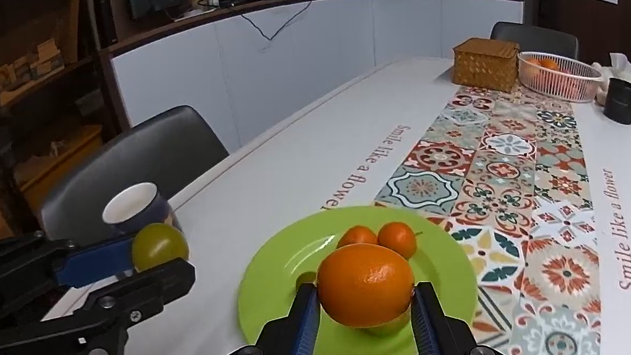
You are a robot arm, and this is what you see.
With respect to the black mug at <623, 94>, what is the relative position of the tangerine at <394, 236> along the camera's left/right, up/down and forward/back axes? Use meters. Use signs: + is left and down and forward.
(0.587, 0.289, -0.271)

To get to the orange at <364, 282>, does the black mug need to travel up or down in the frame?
down

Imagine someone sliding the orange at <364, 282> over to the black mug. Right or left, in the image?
right

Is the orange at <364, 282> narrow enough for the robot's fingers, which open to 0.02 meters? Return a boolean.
false

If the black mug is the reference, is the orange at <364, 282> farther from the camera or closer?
closer

